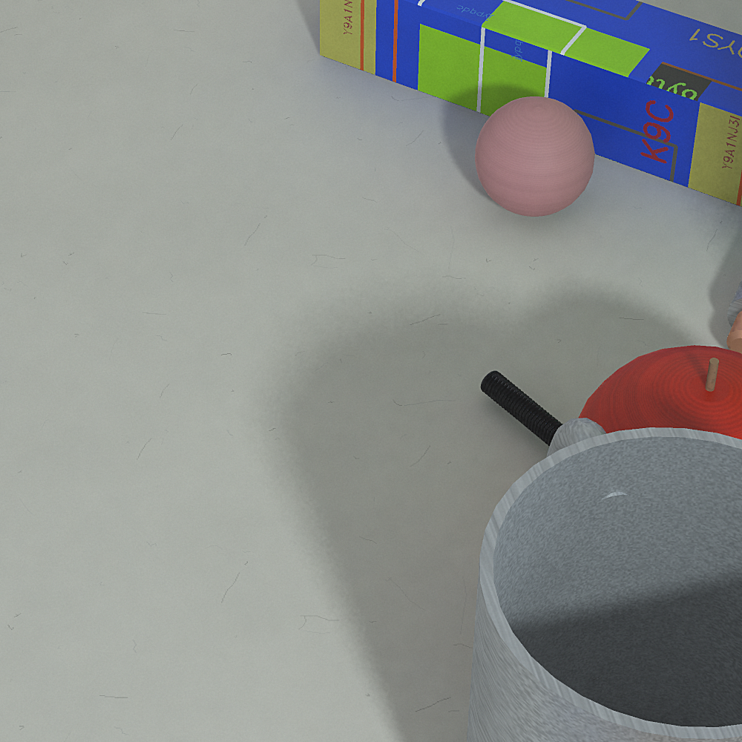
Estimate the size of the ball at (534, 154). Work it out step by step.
Actual size ≈ 3.9 cm
Opposite edges: (534, 96), (534, 216)
Size in pixels = 216 - 96 = 120 px
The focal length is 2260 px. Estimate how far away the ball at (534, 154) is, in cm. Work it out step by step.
Depth = focal length × actual size / size in pixels = 2260 × 3.9 / 120 = 73.5 cm
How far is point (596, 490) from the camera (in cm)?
53.7
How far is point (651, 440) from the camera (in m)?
0.53
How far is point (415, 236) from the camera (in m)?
0.75
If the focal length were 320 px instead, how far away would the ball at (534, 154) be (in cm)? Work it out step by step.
Depth = focal length × actual size / size in pixels = 320 × 3.9 / 120 = 10.4 cm
